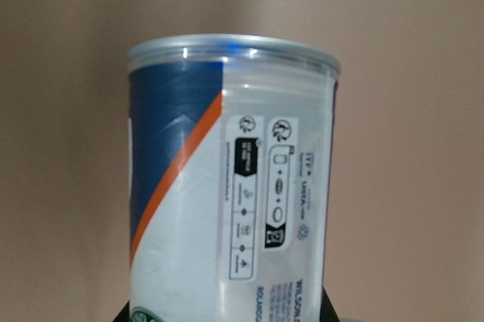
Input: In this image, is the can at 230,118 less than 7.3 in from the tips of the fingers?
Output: yes
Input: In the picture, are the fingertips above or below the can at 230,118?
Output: below
